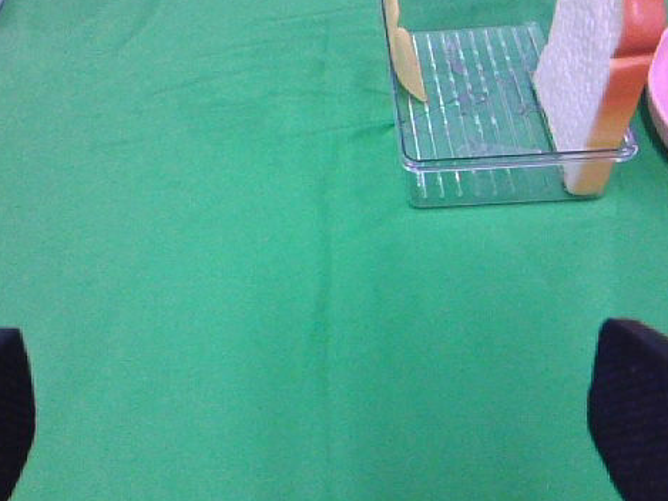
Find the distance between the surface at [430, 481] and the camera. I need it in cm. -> 35.3 cm
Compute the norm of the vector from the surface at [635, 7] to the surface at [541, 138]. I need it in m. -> 0.139 m
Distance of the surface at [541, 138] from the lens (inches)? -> 18.6 in
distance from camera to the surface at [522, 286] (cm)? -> 41.1 cm
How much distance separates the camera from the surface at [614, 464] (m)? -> 0.120 m
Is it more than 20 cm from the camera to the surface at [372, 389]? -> Yes
